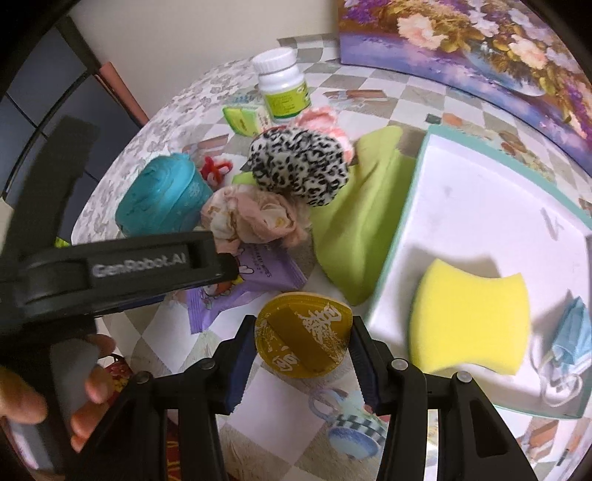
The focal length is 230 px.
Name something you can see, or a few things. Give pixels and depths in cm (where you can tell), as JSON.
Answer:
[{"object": "white tray", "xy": [462, 200], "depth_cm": 16.8}, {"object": "yellow sponge", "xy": [470, 318], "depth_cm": 11.1}, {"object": "gold round disc", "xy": [303, 333], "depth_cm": 10.9}, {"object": "flower painting", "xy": [481, 41]}, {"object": "blue face mask", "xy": [569, 333]}]

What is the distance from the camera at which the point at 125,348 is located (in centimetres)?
19.7

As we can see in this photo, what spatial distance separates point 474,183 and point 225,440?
33.4 cm

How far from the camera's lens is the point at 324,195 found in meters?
0.17

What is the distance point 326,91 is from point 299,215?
249 millimetres

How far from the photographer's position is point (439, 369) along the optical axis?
0.11 metres

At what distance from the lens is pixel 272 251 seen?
0.556 feet

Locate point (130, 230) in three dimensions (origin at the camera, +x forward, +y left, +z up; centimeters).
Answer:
(13.8, 13.0, 2.3)

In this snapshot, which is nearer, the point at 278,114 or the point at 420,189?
the point at 420,189

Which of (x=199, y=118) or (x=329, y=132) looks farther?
(x=199, y=118)

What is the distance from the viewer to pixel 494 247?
0.480 ft

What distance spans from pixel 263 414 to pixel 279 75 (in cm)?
32.9

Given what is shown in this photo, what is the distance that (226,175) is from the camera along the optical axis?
24.9 centimetres

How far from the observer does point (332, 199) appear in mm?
176

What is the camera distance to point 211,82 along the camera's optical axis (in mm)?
423

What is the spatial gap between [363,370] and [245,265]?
110mm

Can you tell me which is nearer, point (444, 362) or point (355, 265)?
point (444, 362)

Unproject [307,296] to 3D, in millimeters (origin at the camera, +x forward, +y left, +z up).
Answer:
(108, -4, -17)
